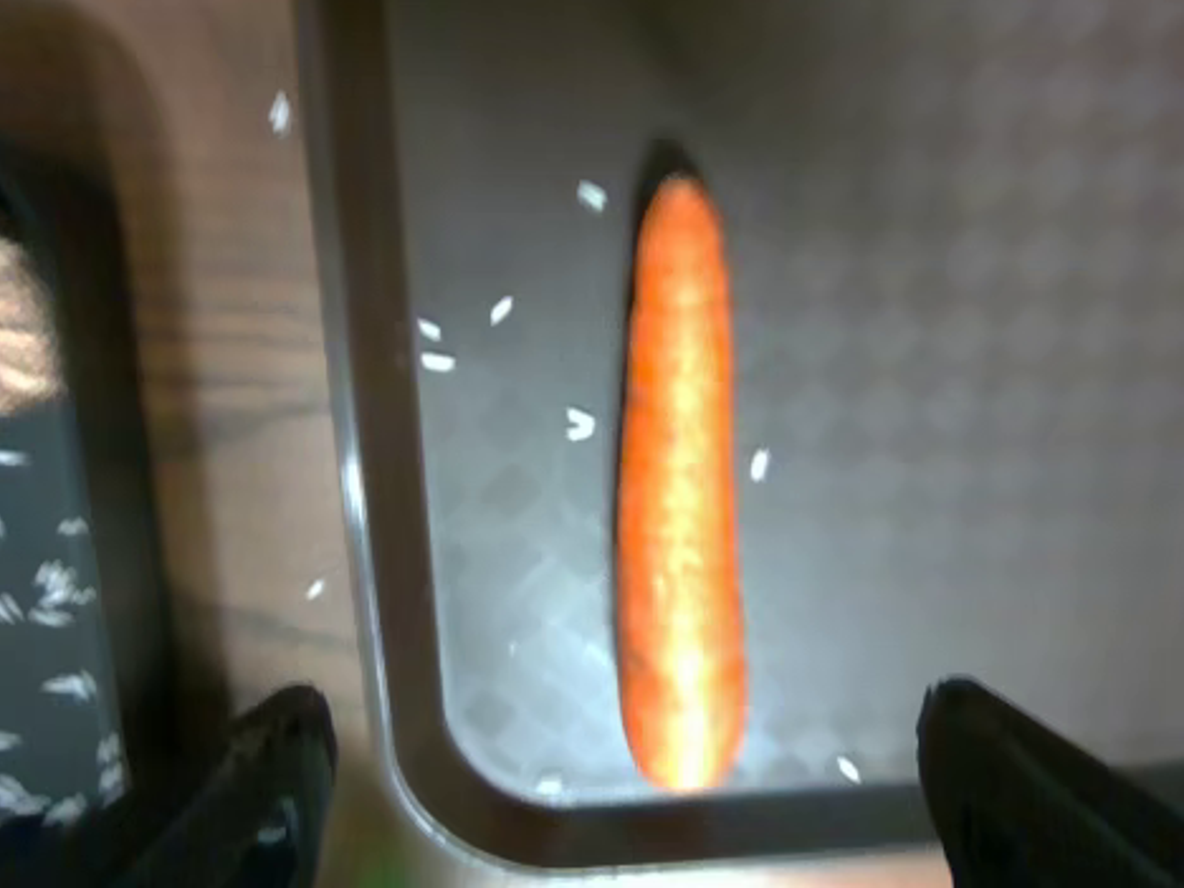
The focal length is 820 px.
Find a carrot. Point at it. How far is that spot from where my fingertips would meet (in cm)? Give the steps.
Where the fingertips would meet: at (620, 724), depth ≈ 9.5 cm
Carrot: at (681, 664), depth ≈ 18.1 cm
Ahead = object depth − fingertip depth = 18.1 − 9.5 = 8.6 cm
Right of the fingertips ≈ 1.3 cm
Down from the fingertips ≈ 1.7 cm
Distance = √(ahead² + right² + down²) = √(8.6² + 1.3² + 1.7²) = 8.9 cm
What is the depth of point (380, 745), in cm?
20.4
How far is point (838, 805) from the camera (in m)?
0.229
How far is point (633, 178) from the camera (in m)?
0.173
